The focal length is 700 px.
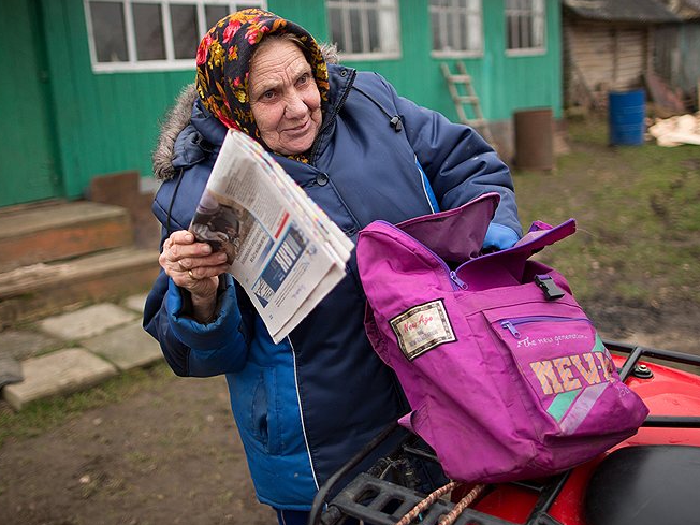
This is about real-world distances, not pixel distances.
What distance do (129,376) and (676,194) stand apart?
7.29 m

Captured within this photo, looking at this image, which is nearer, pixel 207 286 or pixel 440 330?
pixel 440 330

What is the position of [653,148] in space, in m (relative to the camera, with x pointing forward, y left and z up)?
(12.80, -5.62, 2.11)

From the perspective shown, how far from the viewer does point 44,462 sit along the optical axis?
3.75m

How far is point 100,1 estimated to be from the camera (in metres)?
7.24

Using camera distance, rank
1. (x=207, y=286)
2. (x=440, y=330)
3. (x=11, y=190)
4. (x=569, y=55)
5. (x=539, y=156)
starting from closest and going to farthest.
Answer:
(x=440, y=330) → (x=207, y=286) → (x=11, y=190) → (x=539, y=156) → (x=569, y=55)

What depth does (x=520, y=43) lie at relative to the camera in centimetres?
1334

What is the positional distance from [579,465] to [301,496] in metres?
0.75

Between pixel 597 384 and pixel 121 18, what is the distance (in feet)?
24.1

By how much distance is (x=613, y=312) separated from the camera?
16.3ft

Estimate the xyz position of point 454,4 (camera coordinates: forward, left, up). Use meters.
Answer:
(11.74, -1.75, 4.30)

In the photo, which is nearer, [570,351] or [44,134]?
[570,351]

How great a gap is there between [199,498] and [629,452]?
251 cm

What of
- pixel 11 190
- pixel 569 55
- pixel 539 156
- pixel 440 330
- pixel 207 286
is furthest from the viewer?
pixel 569 55

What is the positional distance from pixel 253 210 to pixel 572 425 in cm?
68

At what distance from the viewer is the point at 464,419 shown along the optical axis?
1251 millimetres

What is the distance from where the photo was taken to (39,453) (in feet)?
12.6

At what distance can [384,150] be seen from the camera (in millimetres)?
1720

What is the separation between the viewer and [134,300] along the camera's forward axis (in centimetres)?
590

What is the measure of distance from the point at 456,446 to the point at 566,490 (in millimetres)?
249

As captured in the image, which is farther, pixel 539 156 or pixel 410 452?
pixel 539 156

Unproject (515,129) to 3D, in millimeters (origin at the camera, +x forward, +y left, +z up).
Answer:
(11297, -2686, 2153)

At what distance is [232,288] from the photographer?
1.58 meters
